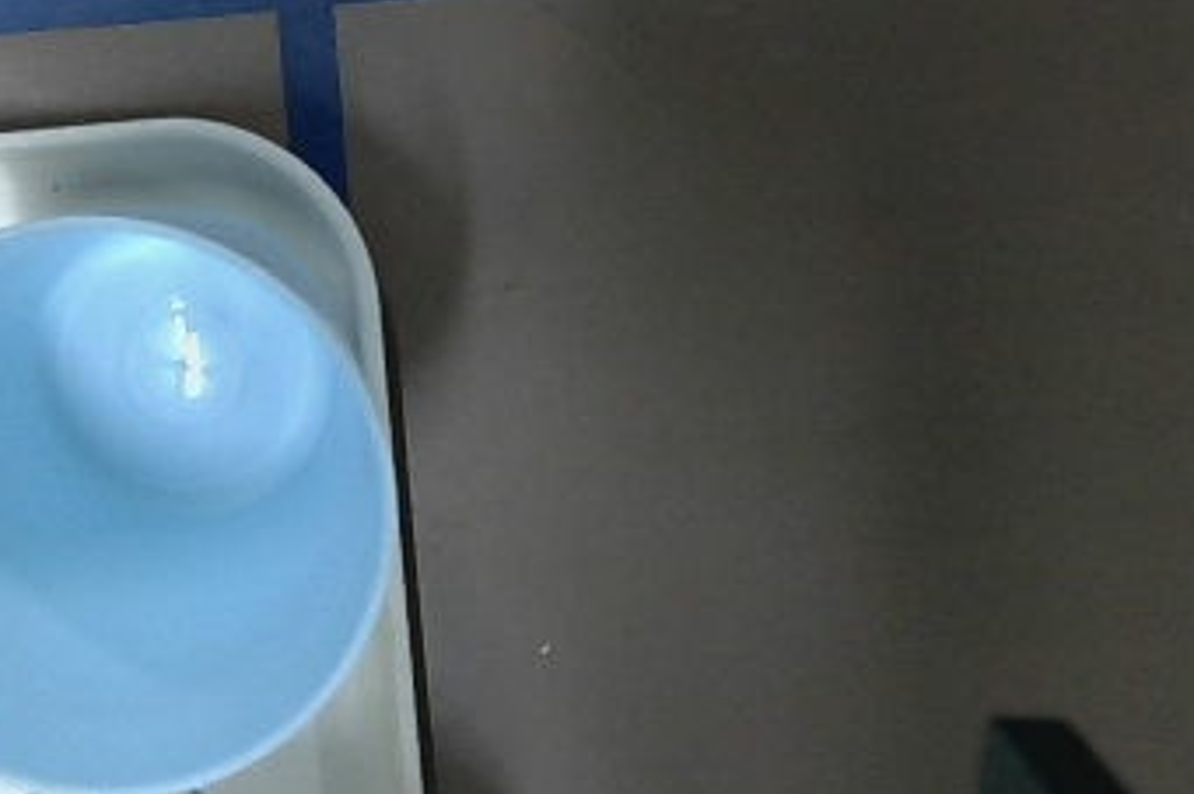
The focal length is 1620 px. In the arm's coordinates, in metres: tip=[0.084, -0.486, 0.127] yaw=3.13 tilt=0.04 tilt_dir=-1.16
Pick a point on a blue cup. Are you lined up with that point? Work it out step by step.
Blue cup: pixel (103, 487)
Going straight down, the gripper lands at: (461, 435)
Gap right in the picture ≈ -0.063 m
Gap up in the picture ≈ -0.007 m
Picture right, in the arm's axes = (cos(yaw), sin(yaw)) = (cos(3.13), sin(3.13)) = (-1.000, 0.012)
Picture up, in the arm's axes = (-sin(yaw), cos(yaw)) = (-0.012, -1.000)
Move = gap right × picture right + gap up × picture up = -0.063 × (-1.000, 0.012) + (-0.007) × (-0.012, -1.000) = (0.063, 0.006) m
Target = tip + move = (0.084, -0.486) + (0.063, 0.006) = (0.147, -0.480) m
Length of the move = √(0.063² + 0.006²) = 0.063 m
Lined up (within 0.02 m)? 0.063 ≥ 0.02, so no
